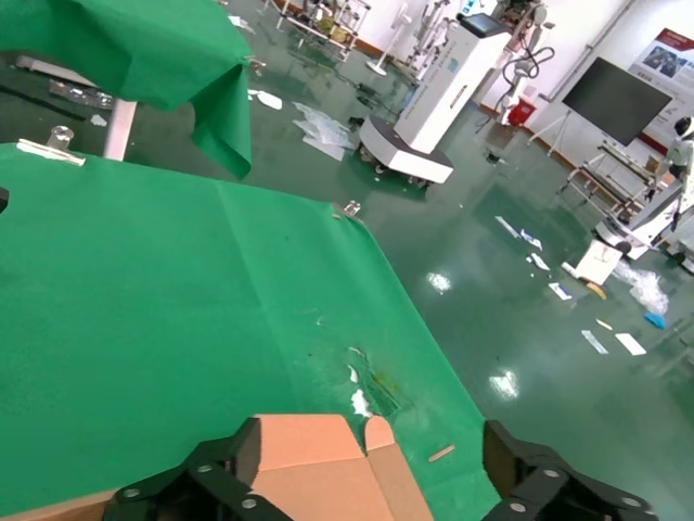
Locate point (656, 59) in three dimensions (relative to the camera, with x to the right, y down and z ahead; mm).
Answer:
(4149, -2757, 5672)

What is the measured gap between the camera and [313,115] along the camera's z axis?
3261mm

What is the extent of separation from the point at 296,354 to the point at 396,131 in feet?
9.017

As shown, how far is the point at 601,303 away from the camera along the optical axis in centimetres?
345.0

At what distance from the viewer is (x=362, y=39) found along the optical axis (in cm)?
570.2

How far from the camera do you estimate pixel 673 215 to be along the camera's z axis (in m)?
4.516

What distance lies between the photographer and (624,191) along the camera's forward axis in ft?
17.751

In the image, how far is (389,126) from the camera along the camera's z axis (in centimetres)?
313.8

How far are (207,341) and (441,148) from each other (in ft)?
13.801

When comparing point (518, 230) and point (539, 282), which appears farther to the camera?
point (518, 230)

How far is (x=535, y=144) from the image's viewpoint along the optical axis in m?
6.668

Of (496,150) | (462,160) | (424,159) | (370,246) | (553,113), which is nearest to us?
(370,246)

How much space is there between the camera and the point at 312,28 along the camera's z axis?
508.8cm

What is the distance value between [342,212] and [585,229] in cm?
487.0

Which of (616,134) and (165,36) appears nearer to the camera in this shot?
(165,36)

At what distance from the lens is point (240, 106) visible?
1277mm

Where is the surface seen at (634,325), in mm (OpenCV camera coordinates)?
(2360, 510, 3476)

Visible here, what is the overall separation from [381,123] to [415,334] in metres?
2.699

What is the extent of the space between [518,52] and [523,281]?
153.8 cm

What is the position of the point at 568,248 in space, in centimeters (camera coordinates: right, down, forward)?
(211.3, -14.8, 406.9)

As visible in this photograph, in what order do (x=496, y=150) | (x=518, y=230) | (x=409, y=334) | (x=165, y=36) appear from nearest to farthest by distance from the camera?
1. (x=409, y=334)
2. (x=165, y=36)
3. (x=518, y=230)
4. (x=496, y=150)

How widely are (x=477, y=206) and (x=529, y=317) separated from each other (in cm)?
128.0
